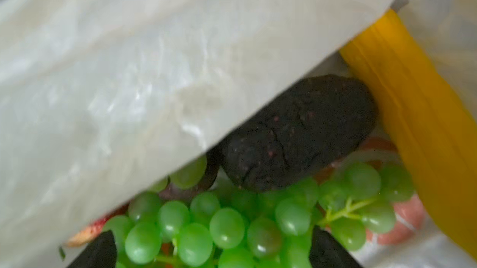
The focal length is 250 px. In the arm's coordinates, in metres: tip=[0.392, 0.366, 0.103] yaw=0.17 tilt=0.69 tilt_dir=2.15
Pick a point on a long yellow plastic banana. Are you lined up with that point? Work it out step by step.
Long yellow plastic banana: at (434, 135)
Going straight down, the gripper lands at: (230, 217)
Offset right in the picture ~ 0.093 m
Offset up in the picture ~ 0.037 m
Picture right, in the arm's axes = (cos(yaw), sin(yaw)) = (cos(0.17), sin(0.17)) = (0.986, 0.169)
Picture up, in the arm's axes = (-sin(yaw), cos(yaw)) = (-0.169, 0.986)
Move = offset right * picture right + offset up * picture up = 0.093 * (0.986, 0.169) + 0.037 * (-0.169, 0.986) = (0.085, 0.052) m
Goal = tip + move = (0.392, 0.366) + (0.085, 0.052) = (0.477, 0.418) m
Length of the move = sqrt(0.085**2 + 0.052**2) = 0.100 m
Lined up (within 0.02 m)? 0.100 >= 0.02, so no
